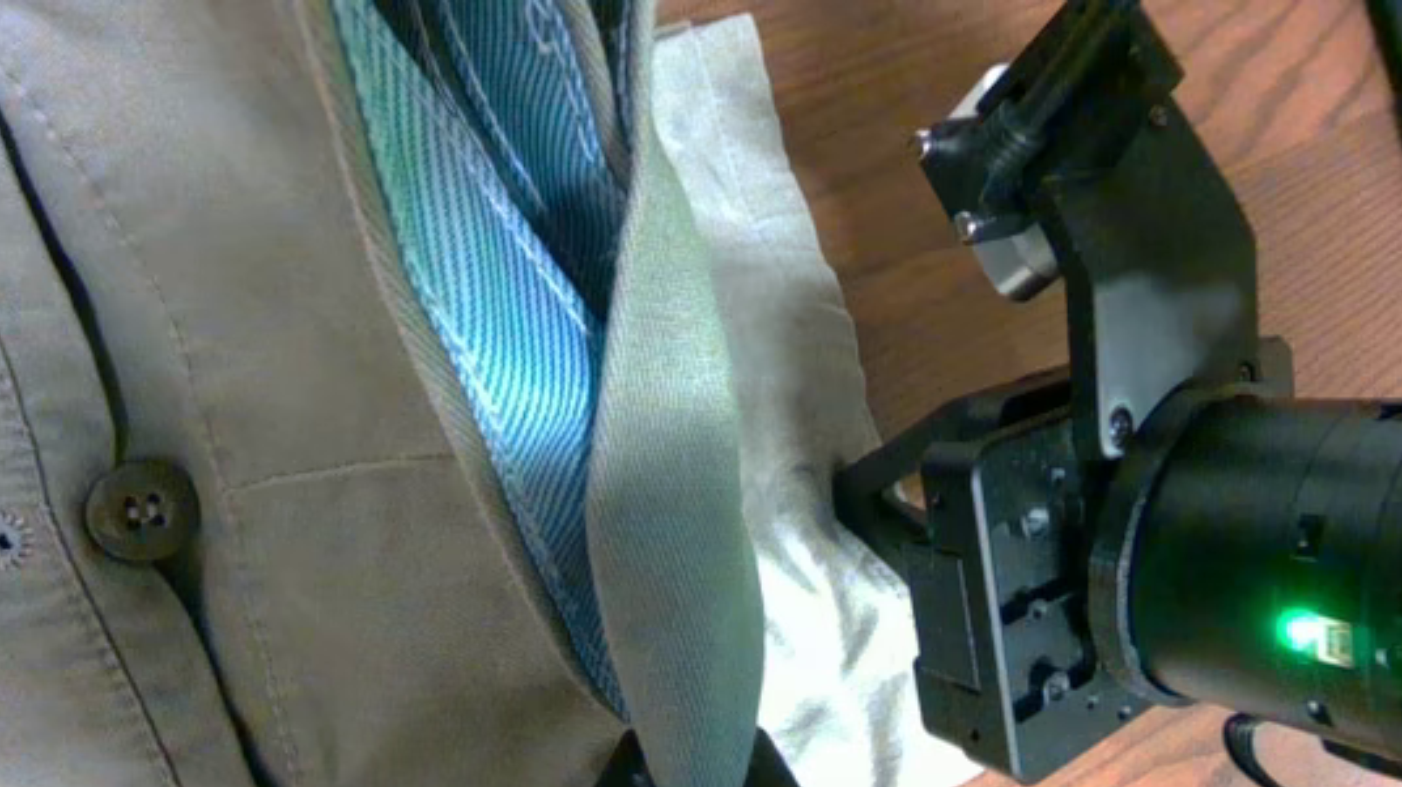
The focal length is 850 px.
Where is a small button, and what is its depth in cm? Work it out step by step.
Pixel: (142, 500)
Edge pixels: (142, 461), (142, 560)
Size in the image = 560 - 461 = 99 px
True size: about 2.5 cm
Distance from the camera = focal length * true size / size in the image = 850 * 2.5 / 99 = 21.5 cm
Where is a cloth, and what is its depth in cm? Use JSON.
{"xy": [874, 767], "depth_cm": 24.7}
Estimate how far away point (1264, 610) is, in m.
0.125
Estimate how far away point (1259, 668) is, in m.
0.129
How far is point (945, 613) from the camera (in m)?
0.156
